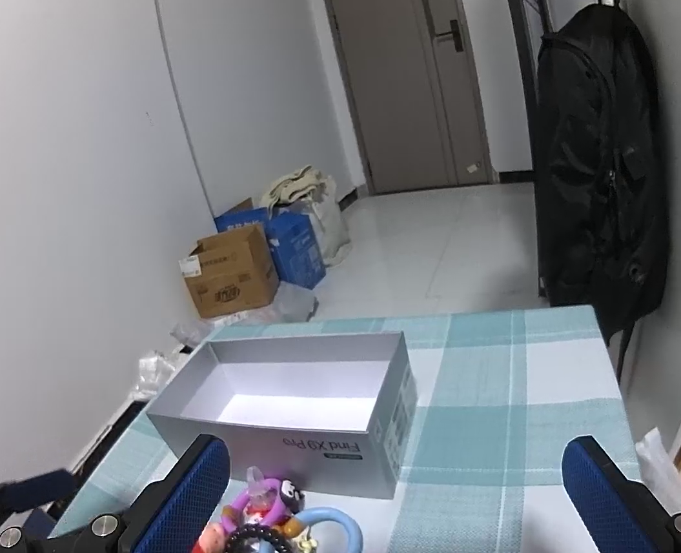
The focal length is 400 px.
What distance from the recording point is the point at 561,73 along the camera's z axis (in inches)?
14.41

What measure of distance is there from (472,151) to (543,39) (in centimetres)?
198.2

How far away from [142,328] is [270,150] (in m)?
1.048

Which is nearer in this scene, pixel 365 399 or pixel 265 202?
pixel 365 399

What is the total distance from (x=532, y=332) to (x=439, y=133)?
7.389 ft

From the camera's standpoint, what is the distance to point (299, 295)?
4.363 feet

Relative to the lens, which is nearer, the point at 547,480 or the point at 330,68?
the point at 547,480

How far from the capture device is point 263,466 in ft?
0.774

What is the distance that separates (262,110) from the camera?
1742 mm

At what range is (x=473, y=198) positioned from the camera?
2130 millimetres

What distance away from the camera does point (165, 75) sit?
1.196 meters

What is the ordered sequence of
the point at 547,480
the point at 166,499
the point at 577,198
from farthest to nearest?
the point at 577,198 > the point at 547,480 > the point at 166,499

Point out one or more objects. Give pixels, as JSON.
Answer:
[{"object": "pale blue ring", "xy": [333, 552]}, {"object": "purple ring", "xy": [265, 504]}]

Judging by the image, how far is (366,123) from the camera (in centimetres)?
247.3

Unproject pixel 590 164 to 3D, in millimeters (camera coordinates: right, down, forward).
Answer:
(270, -134, 367)

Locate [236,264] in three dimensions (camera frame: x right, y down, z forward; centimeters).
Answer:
(-31.6, -3.9, 118.3)

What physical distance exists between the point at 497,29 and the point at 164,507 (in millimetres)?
2507

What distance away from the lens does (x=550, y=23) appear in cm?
104.1
